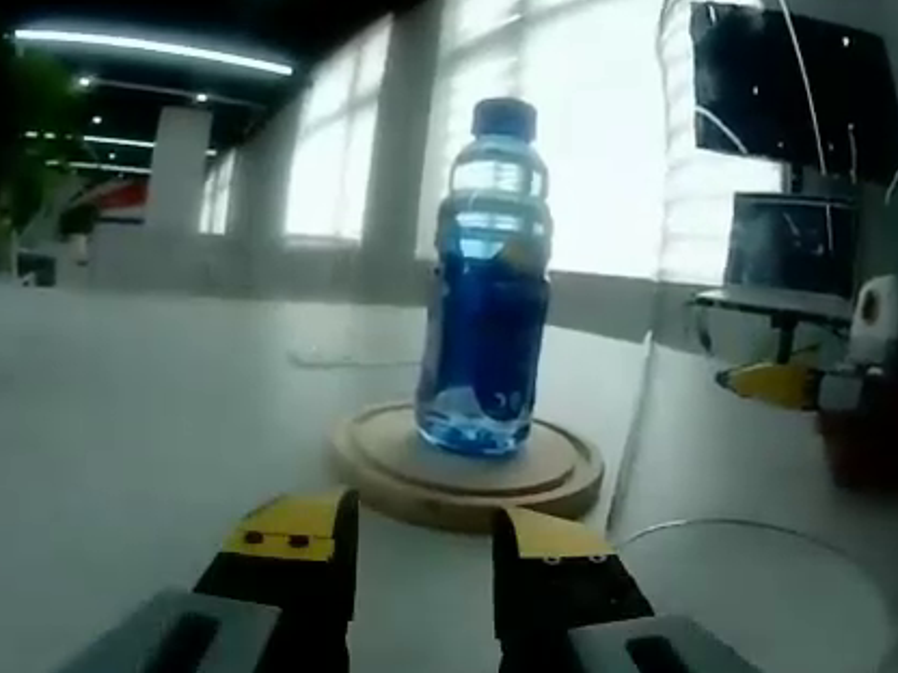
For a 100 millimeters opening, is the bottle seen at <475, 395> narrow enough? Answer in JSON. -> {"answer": true}
